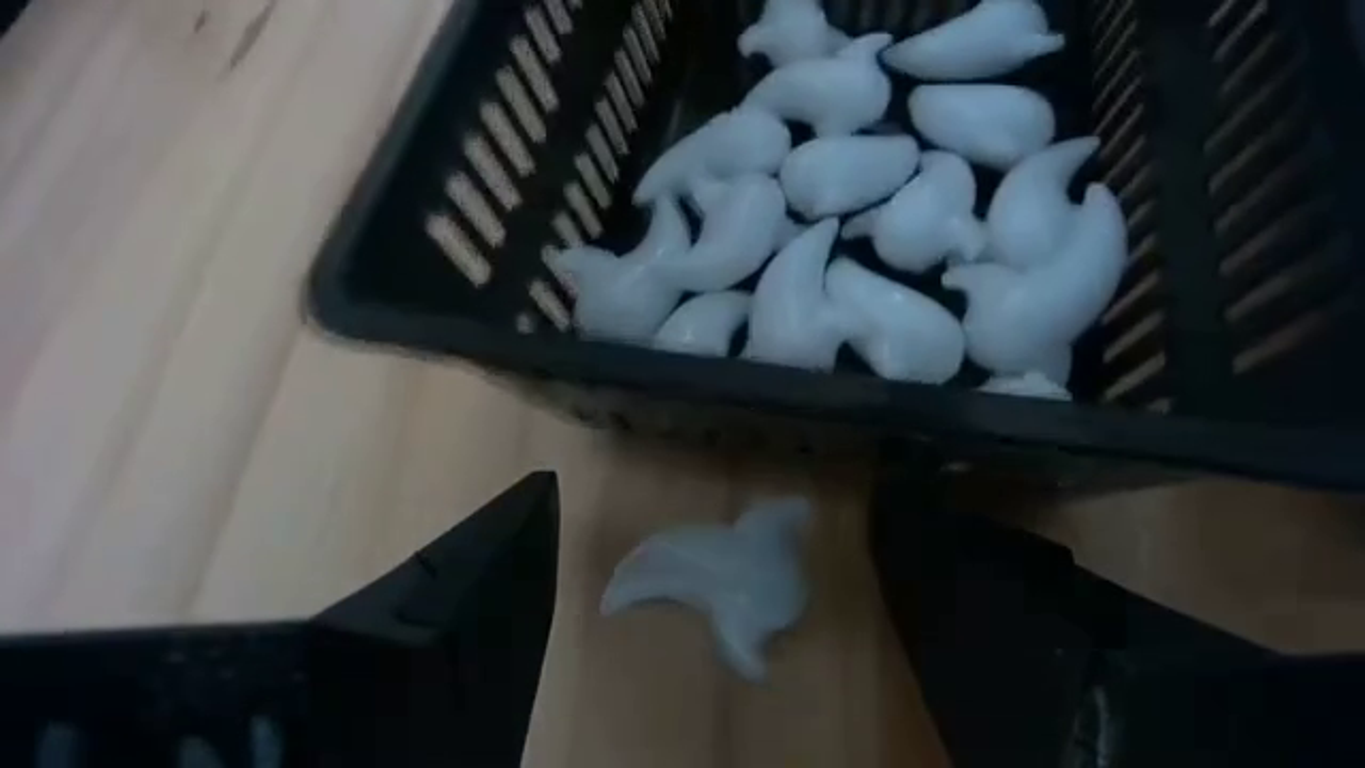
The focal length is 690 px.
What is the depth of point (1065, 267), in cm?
10.9
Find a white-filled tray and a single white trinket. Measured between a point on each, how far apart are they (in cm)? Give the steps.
White-filled tray: at (1195, 278), depth ≈ 9.1 cm
Single white trinket: at (715, 587), depth ≈ 10.6 cm
Offset across the image ≈ 7.8 cm
Depth offset = 10.6 − 9.1 = 1.5 cm
Total distance = √(offset across the image² + depth offset²) = √(7.8² + 1.5²) = 7.9 cm
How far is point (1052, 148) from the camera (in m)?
0.123
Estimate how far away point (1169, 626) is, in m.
0.065
